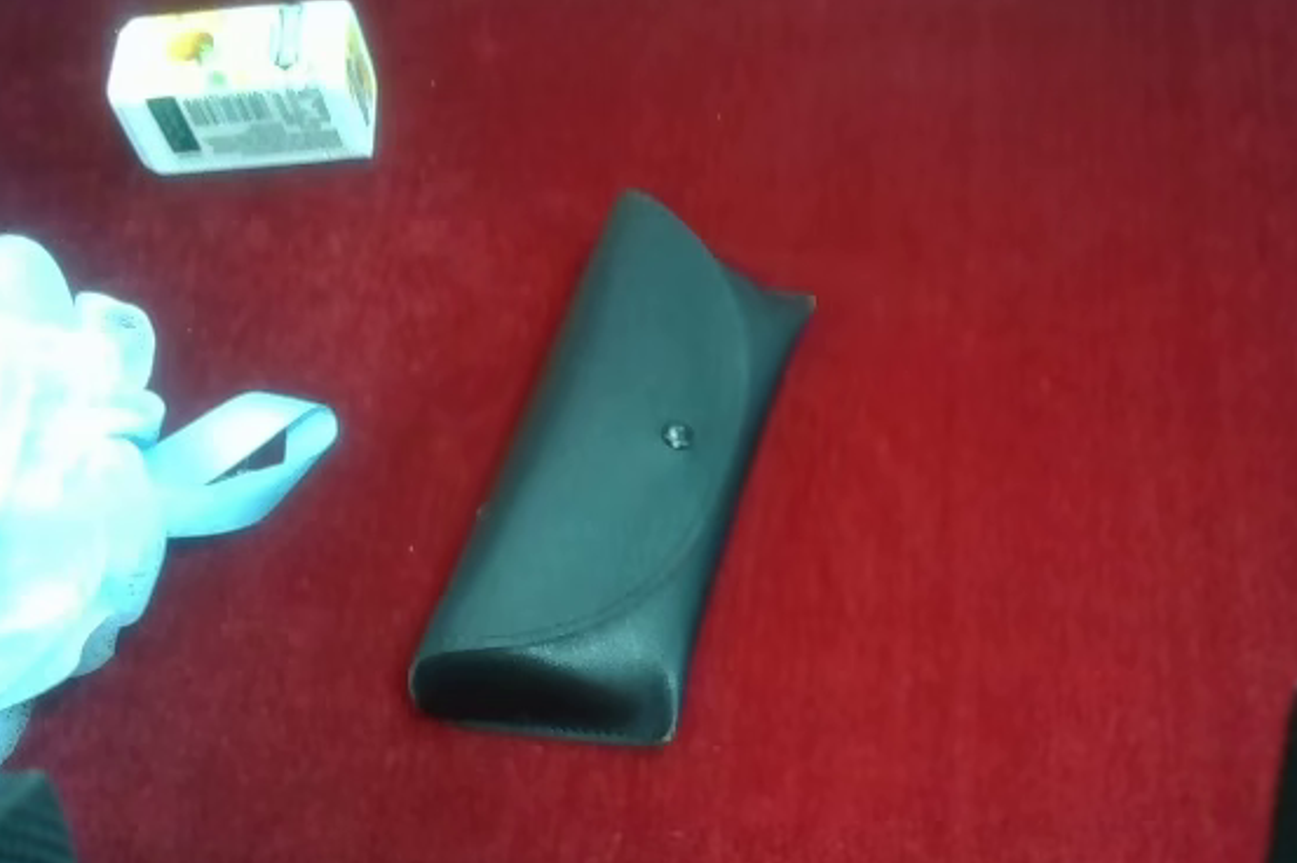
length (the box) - 3.3 inches
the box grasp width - 2.0 inches
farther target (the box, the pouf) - the box
